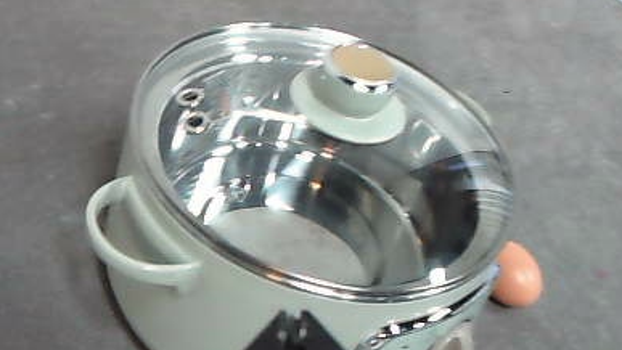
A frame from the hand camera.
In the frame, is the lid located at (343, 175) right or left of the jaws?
right
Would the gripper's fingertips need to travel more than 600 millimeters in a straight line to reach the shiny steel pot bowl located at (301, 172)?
no
